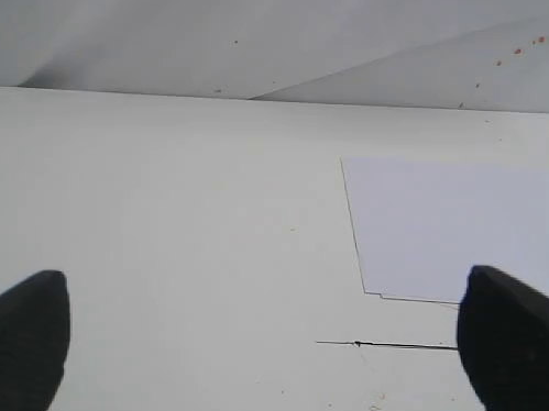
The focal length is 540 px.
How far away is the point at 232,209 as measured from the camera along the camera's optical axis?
19.03 inches

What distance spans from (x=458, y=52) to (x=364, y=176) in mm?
241

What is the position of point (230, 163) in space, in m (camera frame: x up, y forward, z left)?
(0.044, 0.553, 0.045)

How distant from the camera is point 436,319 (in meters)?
0.394

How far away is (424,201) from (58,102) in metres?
0.432

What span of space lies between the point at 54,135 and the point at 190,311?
0.296 metres

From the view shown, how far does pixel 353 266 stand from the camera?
0.434 m

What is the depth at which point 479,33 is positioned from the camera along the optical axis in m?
0.658

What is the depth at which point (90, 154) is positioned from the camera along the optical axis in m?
0.542

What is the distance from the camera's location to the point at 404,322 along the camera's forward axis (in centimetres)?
38.8

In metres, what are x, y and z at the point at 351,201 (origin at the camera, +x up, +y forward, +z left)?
(0.004, 0.511, -0.072)

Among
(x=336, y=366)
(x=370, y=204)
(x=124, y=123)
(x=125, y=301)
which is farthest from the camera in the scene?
(x=124, y=123)

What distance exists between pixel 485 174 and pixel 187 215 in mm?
319

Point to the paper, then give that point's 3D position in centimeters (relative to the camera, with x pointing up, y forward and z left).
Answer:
[484,224], at (-1.7, 49.7, -18.9)

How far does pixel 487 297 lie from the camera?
11.1 cm

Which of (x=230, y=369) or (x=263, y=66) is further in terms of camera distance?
(x=263, y=66)

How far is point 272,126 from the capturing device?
0.630 metres

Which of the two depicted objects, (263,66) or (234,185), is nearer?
(234,185)
